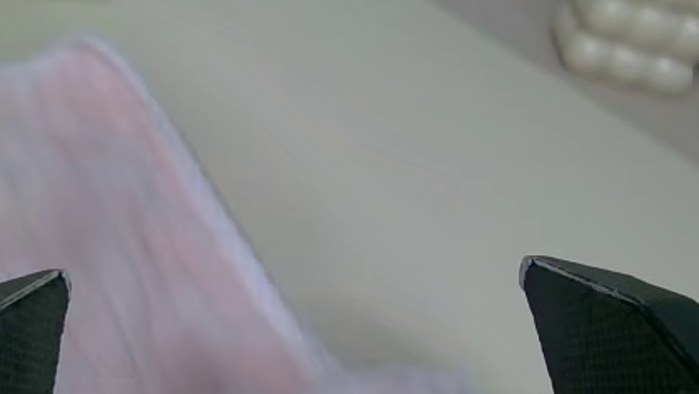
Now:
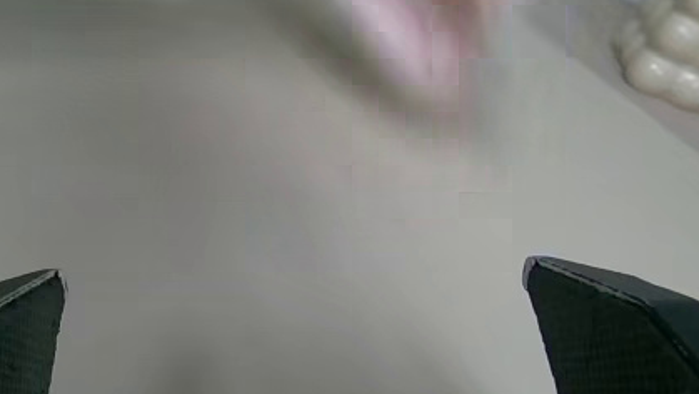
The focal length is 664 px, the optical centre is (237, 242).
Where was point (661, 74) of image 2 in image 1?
[597, 54]
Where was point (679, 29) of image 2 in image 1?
[608, 8]
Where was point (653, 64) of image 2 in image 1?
[587, 45]
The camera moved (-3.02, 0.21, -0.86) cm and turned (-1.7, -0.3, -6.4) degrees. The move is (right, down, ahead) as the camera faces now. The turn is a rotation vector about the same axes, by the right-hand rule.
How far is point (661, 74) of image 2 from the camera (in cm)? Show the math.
In image 1: (597, 54)
Lens distortion: small
With the camera's turn undone = (597, 54) rotated by (1.7, 0.3, 6.4) degrees = (624, 74)
Shift in x = 624 − 661 = -37 px
Pixels from centre = 624 − 237 = 387 px
Depth = (focal length × move right − pixels from centre × move ahead) ÷ shift = (664 × (-3.02) − 387 × (-0.86)) ÷ (-37) = (-2005.28 − (-332.82)) ÷ (-37) = -1672.46 ÷ (-37) = 45.2 cm
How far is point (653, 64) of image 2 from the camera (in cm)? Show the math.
In image 1: (587, 45)
Lens distortion: small
With the camera's turn undone = (587, 45) rotated by (1.7, 0.3, 6.4) degrees = (616, 64)
Shift in x = 616 − 653 = -37 px
Pixels from centre = 616 − 237 = 379 px
Depth = (focal length × move right − pixels from centre × move ahead) ÷ shift = (664 × (-3.02) − 379 × (-0.86)) ÷ (-37) = (-2005.28 − (-325.94)) ÷ (-37) = -1679.34 ÷ (-37) = 45.4 cm
